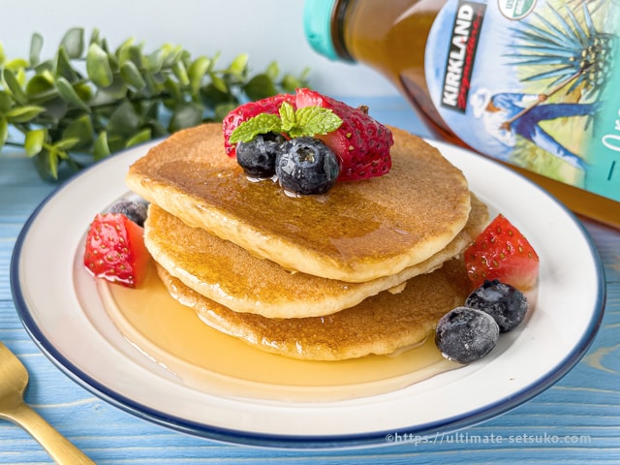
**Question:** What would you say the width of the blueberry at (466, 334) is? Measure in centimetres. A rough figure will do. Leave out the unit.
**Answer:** 2

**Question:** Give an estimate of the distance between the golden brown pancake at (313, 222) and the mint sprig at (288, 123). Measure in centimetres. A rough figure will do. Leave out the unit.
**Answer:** 4

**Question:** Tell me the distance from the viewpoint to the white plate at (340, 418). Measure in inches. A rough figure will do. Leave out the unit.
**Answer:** 12

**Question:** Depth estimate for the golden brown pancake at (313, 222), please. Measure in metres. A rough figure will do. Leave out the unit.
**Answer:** 0.33

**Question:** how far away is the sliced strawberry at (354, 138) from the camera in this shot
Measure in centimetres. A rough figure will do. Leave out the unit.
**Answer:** 34

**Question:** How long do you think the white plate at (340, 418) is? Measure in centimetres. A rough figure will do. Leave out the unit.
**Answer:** 18

